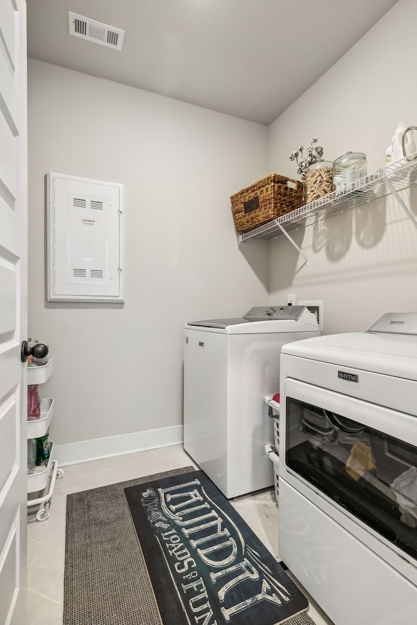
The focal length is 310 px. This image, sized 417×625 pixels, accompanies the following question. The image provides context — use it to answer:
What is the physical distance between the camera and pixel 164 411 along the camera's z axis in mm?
2361

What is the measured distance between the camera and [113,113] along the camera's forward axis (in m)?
2.19

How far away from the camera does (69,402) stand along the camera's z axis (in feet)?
6.84

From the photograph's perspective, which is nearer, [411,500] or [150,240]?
[411,500]

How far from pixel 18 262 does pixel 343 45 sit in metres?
2.19

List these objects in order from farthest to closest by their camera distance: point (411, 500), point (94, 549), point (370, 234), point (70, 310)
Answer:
point (70, 310) > point (370, 234) > point (94, 549) > point (411, 500)

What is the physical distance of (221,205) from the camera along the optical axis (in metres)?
2.54

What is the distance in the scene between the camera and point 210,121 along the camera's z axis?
2.50m

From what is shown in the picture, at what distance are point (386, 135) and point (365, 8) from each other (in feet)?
2.14

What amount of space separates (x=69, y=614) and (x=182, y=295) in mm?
1781

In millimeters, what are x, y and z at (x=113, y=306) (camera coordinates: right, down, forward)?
(-665, -43, 2193)

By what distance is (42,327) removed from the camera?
2006mm

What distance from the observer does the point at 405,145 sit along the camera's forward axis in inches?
54.5

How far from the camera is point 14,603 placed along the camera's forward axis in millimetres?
813

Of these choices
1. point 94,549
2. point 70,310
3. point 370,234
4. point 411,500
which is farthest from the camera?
point 70,310

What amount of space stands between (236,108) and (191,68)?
532 millimetres

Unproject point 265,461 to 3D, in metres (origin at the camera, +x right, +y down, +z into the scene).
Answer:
(0.32, 0.83, 1.76)

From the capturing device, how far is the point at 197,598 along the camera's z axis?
113 cm

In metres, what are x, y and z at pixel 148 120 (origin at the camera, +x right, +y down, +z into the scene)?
(-0.43, -1.40, 2.29)

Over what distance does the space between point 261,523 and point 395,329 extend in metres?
1.10

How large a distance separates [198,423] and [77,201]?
1.65m

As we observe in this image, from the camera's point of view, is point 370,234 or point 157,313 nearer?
point 370,234
